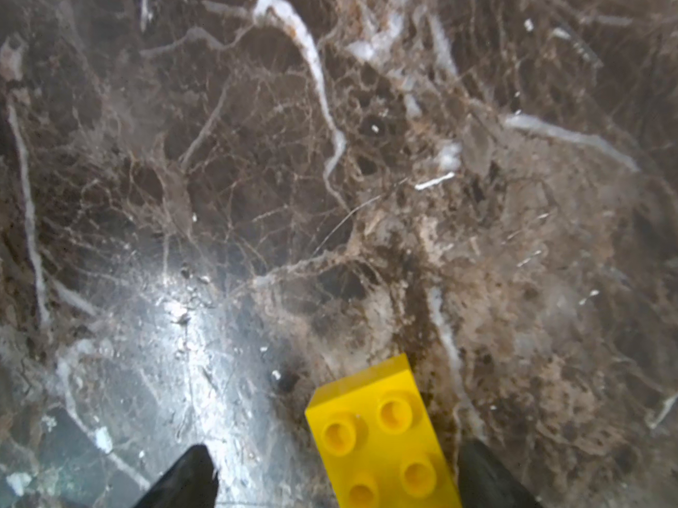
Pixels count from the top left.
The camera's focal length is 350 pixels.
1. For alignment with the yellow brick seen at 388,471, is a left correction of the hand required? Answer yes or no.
No
